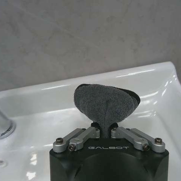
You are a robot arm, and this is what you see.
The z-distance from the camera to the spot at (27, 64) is 32.3 centimetres.
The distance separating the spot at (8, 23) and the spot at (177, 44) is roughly 33.6 centimetres.
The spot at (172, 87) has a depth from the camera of 29.6 centimetres.
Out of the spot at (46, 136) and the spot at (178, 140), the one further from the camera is the spot at (46, 136).
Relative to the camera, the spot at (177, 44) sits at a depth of 30.3 centimetres.
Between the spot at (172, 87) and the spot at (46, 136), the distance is 28.8 centimetres.
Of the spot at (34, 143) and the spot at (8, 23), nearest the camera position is the spot at (8, 23).
